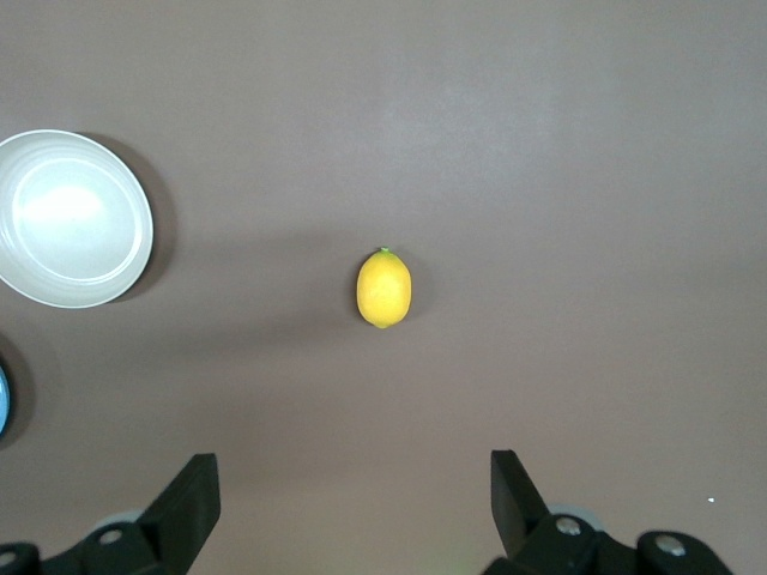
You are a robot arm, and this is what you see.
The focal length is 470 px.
The three-part move needed to put the fingertips on the lemon at pixel <385, 276> is 13 mm right, 34 mm up and 347 mm forward.
